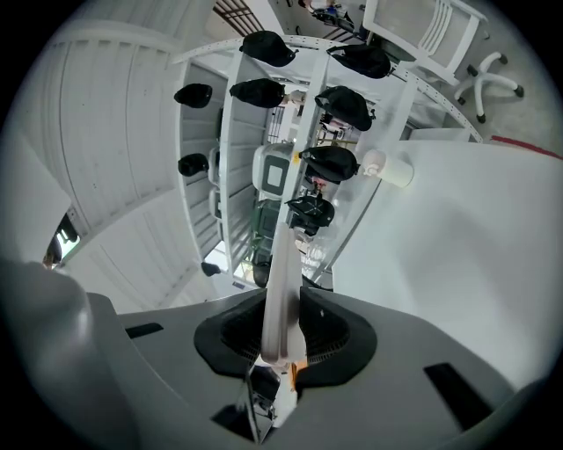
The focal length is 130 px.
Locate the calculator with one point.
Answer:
(283, 264)

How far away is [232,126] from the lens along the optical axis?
0.63 metres

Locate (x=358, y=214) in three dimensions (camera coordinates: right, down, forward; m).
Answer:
(0.384, -0.057, 0.653)

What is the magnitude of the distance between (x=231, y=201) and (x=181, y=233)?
2.00 m

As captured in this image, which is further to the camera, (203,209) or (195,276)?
(195,276)

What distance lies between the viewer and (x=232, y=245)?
3.896ft

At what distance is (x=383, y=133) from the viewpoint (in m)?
0.52

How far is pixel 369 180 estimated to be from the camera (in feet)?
1.95

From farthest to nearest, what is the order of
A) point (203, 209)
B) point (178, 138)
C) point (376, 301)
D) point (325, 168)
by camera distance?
1. point (203, 209)
2. point (178, 138)
3. point (325, 168)
4. point (376, 301)

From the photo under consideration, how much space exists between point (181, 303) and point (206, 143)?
142.41 inches

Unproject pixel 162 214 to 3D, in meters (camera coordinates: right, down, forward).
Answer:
(-1.927, -0.155, 1.635)

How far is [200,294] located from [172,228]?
100.32 inches

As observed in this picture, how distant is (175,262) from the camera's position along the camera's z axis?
2.15 meters

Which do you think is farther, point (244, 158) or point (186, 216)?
point (186, 216)

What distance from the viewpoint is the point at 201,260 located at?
4.644 feet

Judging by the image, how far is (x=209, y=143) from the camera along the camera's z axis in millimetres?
957

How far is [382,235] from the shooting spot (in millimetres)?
356

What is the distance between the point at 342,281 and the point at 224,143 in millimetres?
915
